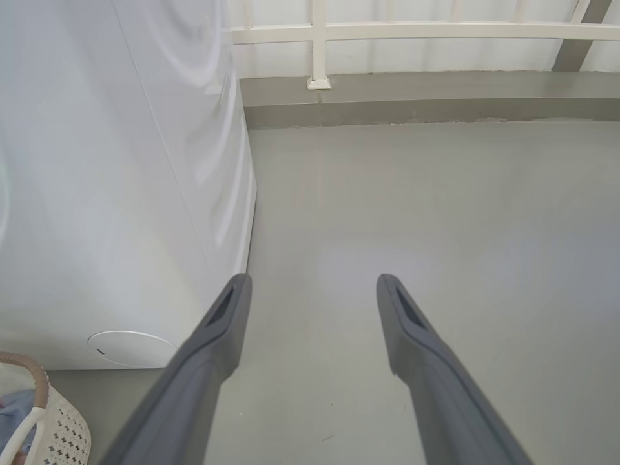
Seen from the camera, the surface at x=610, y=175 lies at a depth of 71.5 cm.
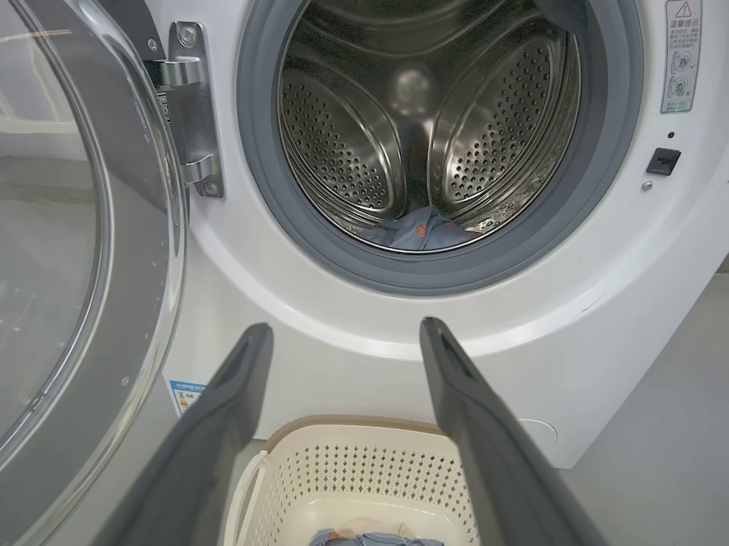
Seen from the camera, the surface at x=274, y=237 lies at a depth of 35.8 cm.
